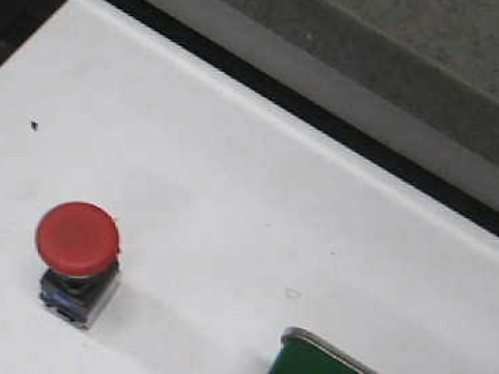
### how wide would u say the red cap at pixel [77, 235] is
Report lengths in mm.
36 mm

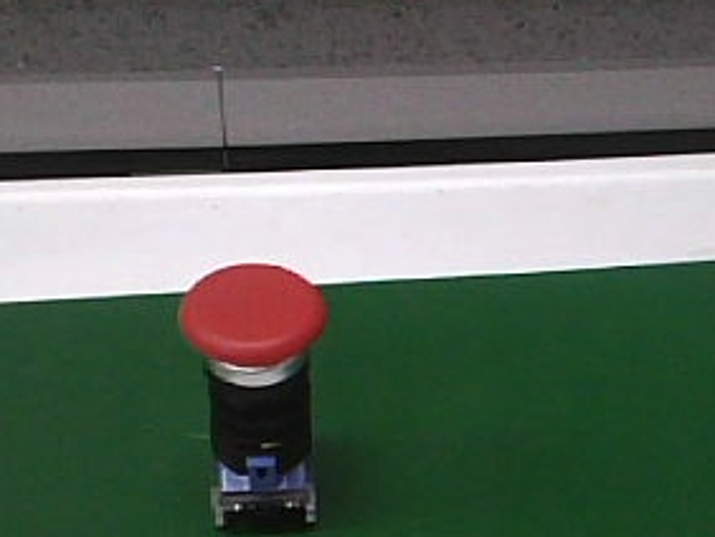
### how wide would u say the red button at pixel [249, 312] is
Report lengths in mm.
36 mm

